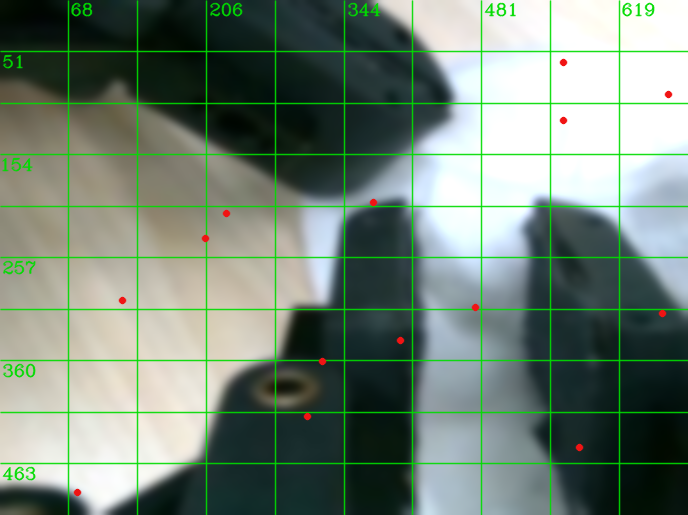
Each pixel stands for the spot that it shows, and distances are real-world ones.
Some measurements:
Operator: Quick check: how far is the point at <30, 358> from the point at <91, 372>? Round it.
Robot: 0.01 metres
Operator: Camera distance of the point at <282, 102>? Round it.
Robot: 0.10 metres
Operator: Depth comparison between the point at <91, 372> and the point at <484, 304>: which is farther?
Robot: the point at <91, 372>
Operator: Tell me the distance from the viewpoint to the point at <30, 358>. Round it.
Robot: 0.13 metres
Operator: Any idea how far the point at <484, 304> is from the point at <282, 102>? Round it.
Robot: 0.04 metres
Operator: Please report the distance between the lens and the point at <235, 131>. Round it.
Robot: 0.11 metres
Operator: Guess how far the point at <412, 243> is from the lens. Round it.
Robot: 0.09 metres
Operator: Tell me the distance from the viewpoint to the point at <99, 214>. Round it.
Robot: 0.14 metres
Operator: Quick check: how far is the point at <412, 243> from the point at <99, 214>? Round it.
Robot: 0.07 metres
